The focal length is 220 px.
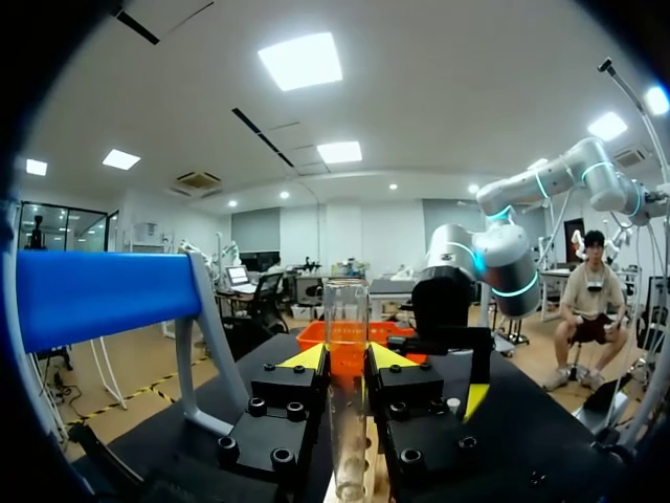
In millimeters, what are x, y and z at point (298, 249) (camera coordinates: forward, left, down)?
(5259, 1131, -303)

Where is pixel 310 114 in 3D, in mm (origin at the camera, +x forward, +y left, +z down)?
(2056, 396, -1643)

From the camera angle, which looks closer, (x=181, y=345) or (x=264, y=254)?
(x=181, y=345)

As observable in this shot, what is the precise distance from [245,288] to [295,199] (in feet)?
11.12

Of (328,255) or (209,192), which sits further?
(328,255)

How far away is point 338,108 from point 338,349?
2542 mm

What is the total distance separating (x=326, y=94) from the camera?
5.663 ft

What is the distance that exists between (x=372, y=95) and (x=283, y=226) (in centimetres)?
405.9

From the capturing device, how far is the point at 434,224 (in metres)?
5.08

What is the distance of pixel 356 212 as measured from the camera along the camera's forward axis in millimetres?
5172

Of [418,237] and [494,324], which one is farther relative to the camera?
[418,237]

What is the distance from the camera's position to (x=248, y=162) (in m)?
3.04

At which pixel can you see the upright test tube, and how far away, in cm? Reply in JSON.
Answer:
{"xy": [344, 309], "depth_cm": 8.7}

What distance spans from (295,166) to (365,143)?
1.28 meters

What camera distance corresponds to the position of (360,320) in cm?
8.7

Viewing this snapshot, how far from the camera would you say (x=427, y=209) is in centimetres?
510.5

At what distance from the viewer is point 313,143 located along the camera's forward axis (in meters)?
2.72

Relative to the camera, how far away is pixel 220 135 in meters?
2.11
